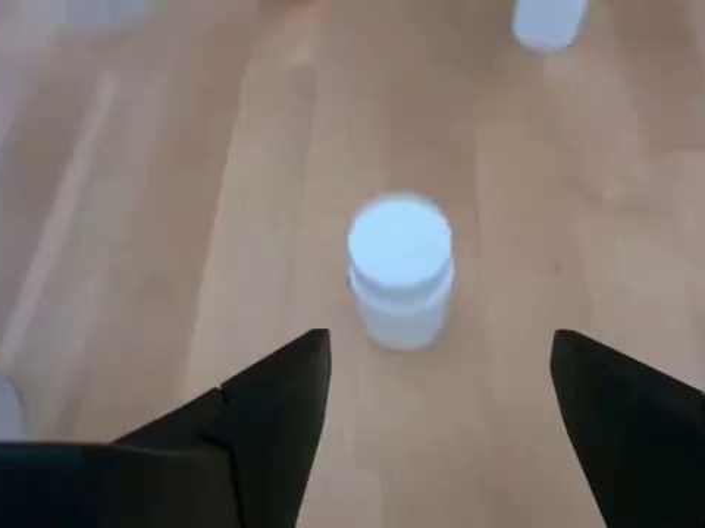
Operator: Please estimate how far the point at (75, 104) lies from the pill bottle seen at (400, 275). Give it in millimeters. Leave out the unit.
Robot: 260
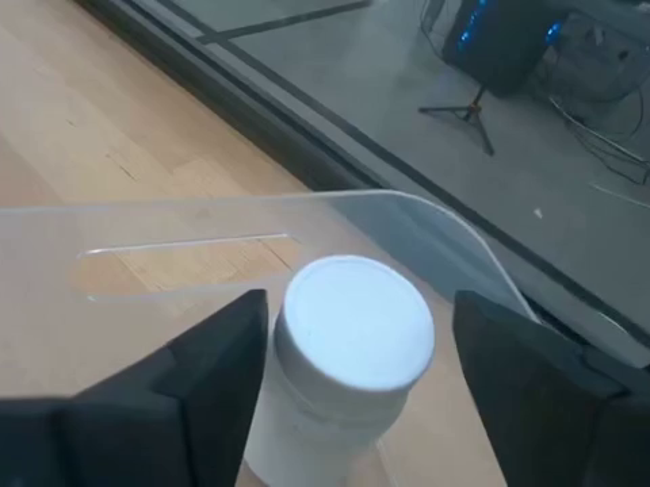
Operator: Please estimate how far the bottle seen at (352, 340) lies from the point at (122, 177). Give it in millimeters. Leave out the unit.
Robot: 159
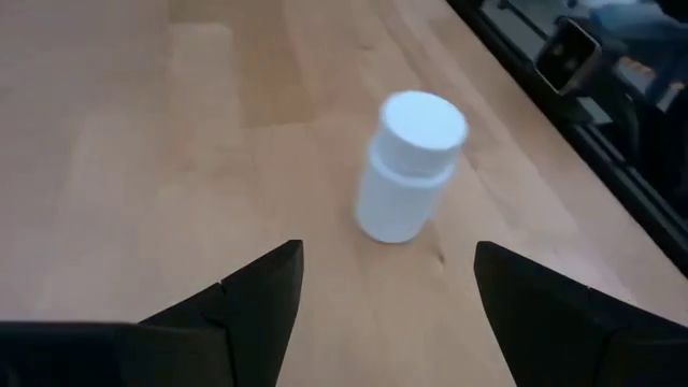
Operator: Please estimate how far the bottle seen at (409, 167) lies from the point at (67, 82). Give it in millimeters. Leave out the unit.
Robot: 243
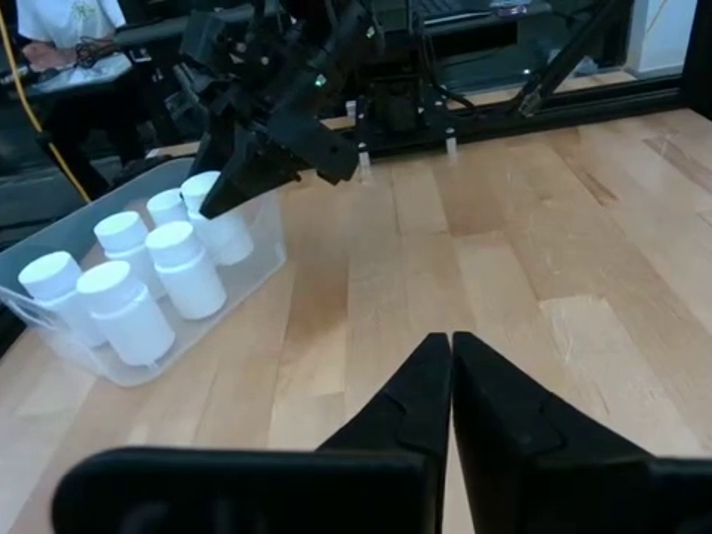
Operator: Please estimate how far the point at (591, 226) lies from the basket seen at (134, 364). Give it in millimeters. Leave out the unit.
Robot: 373
